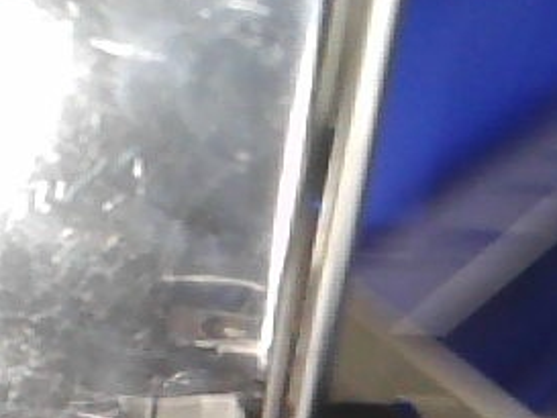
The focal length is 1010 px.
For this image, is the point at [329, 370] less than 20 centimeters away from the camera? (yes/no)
Yes.
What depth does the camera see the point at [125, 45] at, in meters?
The camera is 0.142 meters from the point at [125, 45].
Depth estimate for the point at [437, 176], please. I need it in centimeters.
Roughly 41.0 centimeters.
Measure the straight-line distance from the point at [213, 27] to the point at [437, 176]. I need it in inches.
It comes to 11.1 inches.
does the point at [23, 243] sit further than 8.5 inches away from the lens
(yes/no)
No.
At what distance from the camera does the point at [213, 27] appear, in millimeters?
It's about 139 millimeters away.
